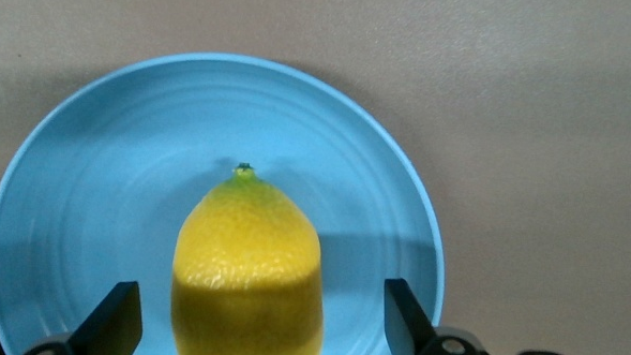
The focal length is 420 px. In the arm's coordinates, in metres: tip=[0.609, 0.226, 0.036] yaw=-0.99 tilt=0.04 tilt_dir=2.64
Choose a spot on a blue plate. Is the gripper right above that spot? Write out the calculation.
Blue plate: at (73, 186)
Spot straight below the gripper: (263, 285)
Error right in the image ~ -0.084 m
Error up in the image ~ 0.036 m
Image right, in the arm's axes = (cos(yaw), sin(yaw)) = (cos(-0.99), sin(-0.99)) = (0.549, -0.836)
Image up, in the arm's axes = (-sin(yaw), cos(yaw)) = (0.836, 0.549)
Move = error right * image right + error up * image up = -0.084 * (0.549, -0.836) + 0.036 * (0.836, 0.549) = (-0.016, 0.090) m
New position = tip + move = (0.609, 0.226) + (-0.016, 0.090) = (0.593, 0.316) m
Distance to move = sqrt((-0.016)**2 + 0.090**2) = 0.091 m
Lined up (within 0.02 m)? 0.091 >= 0.02, so no
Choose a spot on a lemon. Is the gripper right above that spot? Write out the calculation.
Lemon: at (246, 278)
Spot straight below the gripper: (263, 285)
Error right in the image ~ -0.003 m
Error up in the image ~ 0.016 m
Image right, in the arm's axes = (cos(yaw), sin(yaw)) = (cos(-0.99), sin(-0.99)) = (0.549, -0.836)
Image up, in the arm's axes = (-sin(yaw), cos(yaw)) = (0.836, 0.549)
Move = error right * image right + error up * image up = -0.003 * (0.549, -0.836) + 0.016 * (0.836, 0.549) = (0.012, 0.011) m
New position = tip + move = (0.609, 0.226) + (0.012, 0.011) = (0.621, 0.237) m
Distance to move = sqrt(0.012**2 + 0.011**2) = 0.016 m
Lined up (within 0.02 m)? 0.016 < 0.02, so yes
